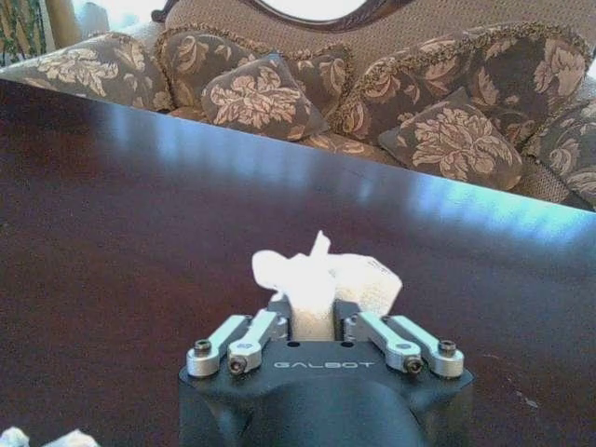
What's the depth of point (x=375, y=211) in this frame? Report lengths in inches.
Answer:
12.2 in.
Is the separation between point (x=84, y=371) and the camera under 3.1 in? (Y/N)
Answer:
N.
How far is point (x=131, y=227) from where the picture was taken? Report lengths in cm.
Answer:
24.8 cm.
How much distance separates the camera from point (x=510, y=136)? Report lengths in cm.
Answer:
121.3 cm.
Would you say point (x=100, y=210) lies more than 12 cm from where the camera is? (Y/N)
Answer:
Y.
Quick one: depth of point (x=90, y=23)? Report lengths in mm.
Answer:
2145 mm.
